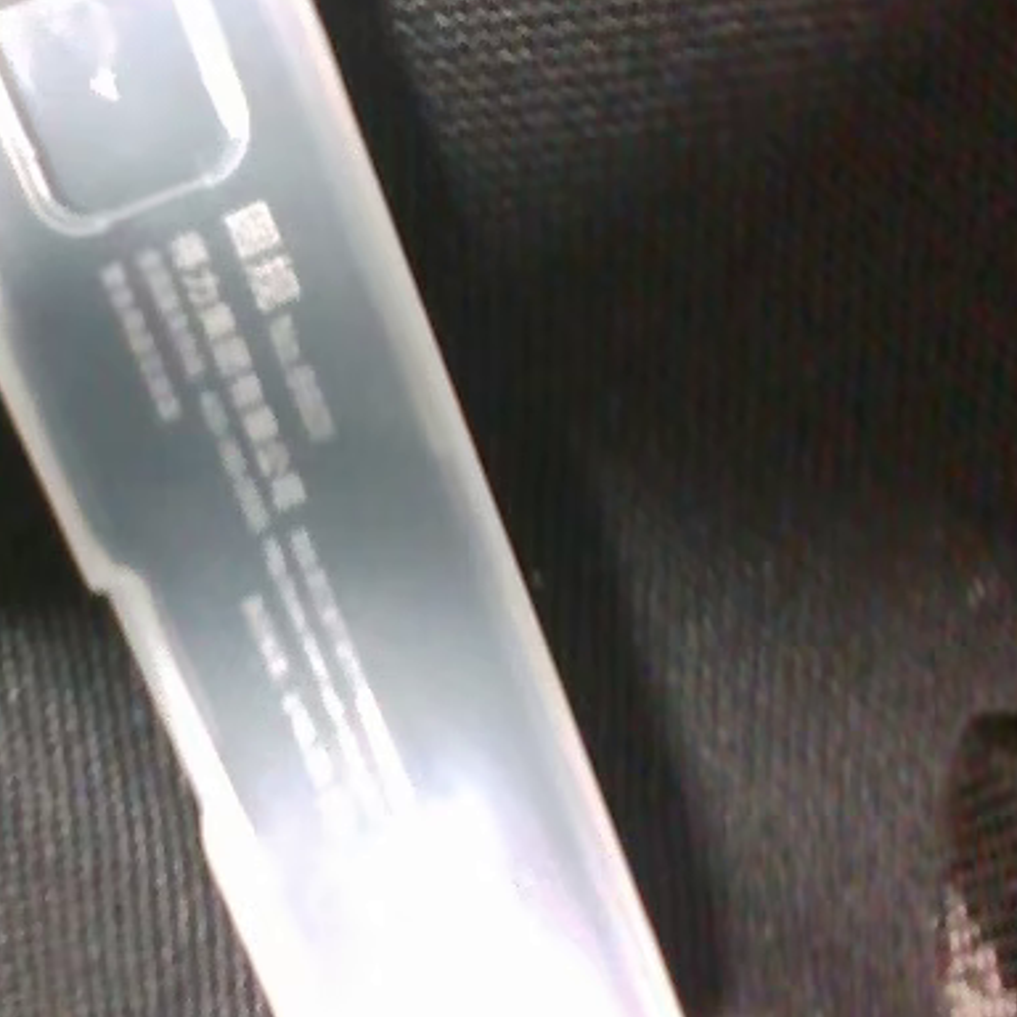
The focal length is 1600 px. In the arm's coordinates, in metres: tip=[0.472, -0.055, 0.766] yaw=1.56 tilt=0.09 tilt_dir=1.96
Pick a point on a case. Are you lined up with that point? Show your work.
Case: pixel (258, 517)
Where the gripper would land: (300, 752)
Gap right in the picture ~ -0.003 m
Gap up in the picture ~ 0.021 m
Picture right, in the arm's axes = (cos(yaw), sin(yaw)) = (cos(1.56), sin(1.56)) = (0.011, 1.000)
Picture up, in the arm's axes = (-sin(yaw), cos(yaw)) = (-1.000, 0.011)
Move = gap right * picture right + gap up * picture up = -0.003 * (0.011, 1.000) + 0.021 * (-1.000, 0.011) = (-0.021, -0.003) m
Goal = tip + move = (0.472, -0.055) + (-0.021, -0.003) = (0.451, -0.058) m
Distance to move = sqrt((-0.021)**2 + (-0.003)**2) = 0.021 m
Lined up (within 0.02 m)? 0.021 >= 0.02, so no
